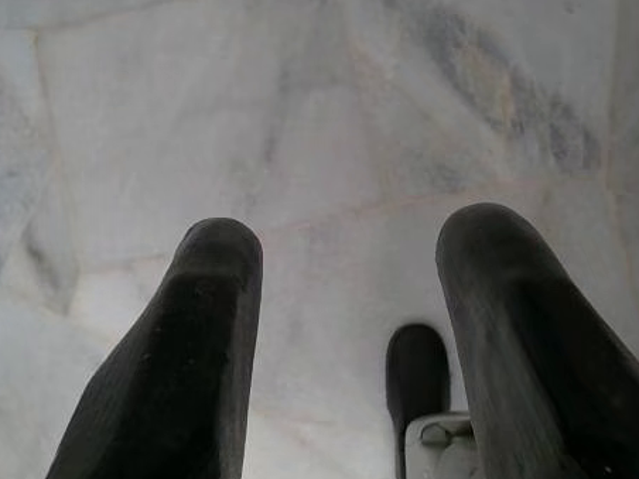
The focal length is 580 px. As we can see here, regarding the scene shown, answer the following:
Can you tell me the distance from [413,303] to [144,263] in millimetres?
310

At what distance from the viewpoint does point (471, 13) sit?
0.655 metres

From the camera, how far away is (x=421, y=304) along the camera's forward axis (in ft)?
2.130

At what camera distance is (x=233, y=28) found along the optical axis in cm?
67.2

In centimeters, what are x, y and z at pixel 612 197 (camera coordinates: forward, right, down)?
(64.0, 32.4, -4.7)

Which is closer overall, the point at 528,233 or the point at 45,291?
the point at 528,233

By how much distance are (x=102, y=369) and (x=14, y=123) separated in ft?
2.372

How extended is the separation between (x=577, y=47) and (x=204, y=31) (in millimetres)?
429

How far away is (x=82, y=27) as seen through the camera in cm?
68.6

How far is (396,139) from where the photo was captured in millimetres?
656

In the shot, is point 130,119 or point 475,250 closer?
point 475,250

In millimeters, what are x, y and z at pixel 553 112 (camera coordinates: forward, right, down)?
(646, 263, -143)

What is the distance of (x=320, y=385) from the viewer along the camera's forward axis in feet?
2.144

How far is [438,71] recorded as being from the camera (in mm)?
655

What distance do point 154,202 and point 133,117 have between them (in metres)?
0.104

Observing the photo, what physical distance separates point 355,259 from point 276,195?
11.5 cm

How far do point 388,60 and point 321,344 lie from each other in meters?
0.332

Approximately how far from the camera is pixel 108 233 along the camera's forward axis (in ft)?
2.219

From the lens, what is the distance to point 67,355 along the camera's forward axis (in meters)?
0.678

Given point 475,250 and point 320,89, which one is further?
point 320,89

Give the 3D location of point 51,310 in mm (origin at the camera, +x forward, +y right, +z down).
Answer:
(681, -314, 83)
